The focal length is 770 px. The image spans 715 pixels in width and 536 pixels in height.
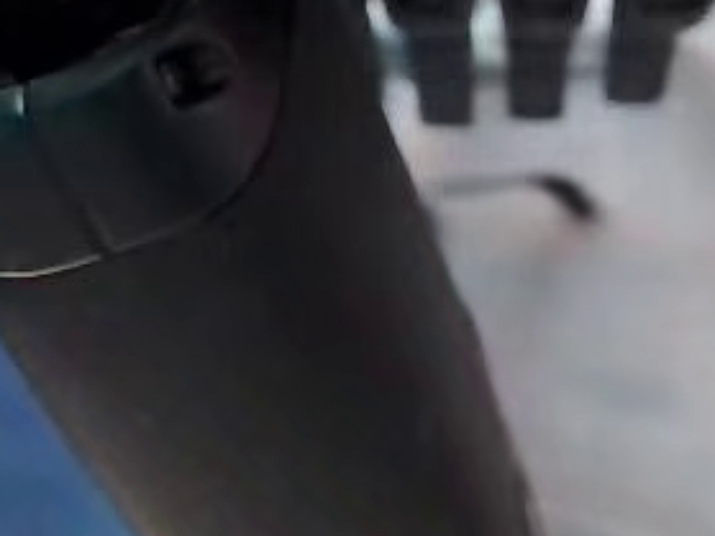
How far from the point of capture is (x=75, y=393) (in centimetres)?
6.6

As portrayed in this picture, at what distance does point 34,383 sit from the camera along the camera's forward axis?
6.9 cm

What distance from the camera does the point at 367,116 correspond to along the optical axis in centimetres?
6.4

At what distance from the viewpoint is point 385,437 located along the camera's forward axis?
0.223 feet

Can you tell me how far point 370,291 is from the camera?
0.06 m

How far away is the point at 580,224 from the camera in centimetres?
65.5

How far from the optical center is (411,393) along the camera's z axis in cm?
6.7

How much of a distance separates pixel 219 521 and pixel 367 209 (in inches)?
1.26

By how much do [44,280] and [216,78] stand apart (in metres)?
0.02

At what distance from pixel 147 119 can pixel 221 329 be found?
16 millimetres

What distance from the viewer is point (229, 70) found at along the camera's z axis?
0.06 meters

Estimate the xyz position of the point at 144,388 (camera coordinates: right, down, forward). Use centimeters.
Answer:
(-1.6, 0.9, 6.3)

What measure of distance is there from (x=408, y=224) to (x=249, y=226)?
0.02 metres

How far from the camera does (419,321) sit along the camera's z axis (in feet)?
0.22

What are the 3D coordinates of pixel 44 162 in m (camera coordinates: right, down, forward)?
(-0.021, -0.007, 0.055)

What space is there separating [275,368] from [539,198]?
2.115 feet

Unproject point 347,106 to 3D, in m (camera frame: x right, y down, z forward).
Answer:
(-0.001, -0.013, 0.060)
